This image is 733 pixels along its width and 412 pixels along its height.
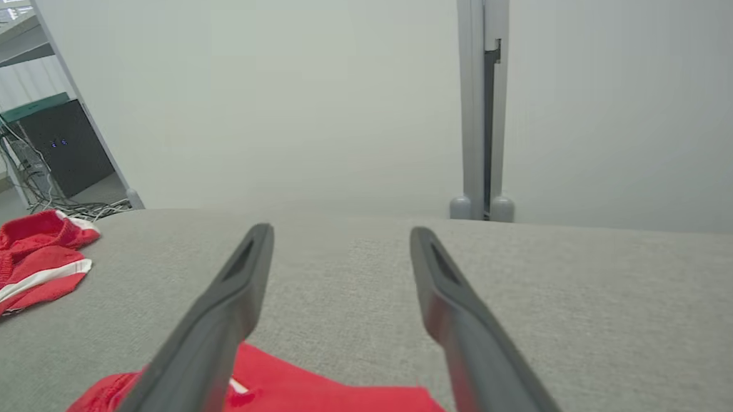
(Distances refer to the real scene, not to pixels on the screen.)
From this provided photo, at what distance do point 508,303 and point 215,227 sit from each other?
36.3 cm

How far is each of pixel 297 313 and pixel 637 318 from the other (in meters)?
0.235

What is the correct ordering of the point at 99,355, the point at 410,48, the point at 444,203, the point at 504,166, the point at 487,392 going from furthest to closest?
the point at 444,203 > the point at 504,166 > the point at 410,48 > the point at 99,355 > the point at 487,392

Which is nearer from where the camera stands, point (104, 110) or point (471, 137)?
point (471, 137)

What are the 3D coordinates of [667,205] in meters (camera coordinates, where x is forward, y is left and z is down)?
(0.543, -0.457, 0.000)

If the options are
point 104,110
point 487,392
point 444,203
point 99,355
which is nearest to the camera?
point 487,392

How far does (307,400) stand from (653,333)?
0.214 meters

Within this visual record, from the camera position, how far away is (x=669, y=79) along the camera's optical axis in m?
0.467

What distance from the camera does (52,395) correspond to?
0.768 ft

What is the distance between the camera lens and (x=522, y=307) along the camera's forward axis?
0.250 meters

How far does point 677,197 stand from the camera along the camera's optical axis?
0.532 metres

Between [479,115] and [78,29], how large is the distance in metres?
0.919

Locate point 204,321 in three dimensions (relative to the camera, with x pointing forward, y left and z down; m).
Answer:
(0.069, 0.033, 0.024)

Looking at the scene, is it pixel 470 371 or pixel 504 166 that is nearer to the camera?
pixel 470 371

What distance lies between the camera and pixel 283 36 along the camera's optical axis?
24.36 inches

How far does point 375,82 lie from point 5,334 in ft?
1.920

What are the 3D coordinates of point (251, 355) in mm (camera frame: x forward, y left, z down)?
(223, 76, 99)

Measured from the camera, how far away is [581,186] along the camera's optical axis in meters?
0.577

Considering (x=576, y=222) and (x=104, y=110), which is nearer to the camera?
(x=576, y=222)

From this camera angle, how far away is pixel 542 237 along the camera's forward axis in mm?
333

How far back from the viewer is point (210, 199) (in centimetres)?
91.4

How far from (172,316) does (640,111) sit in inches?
24.69

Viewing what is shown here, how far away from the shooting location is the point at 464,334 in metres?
0.072
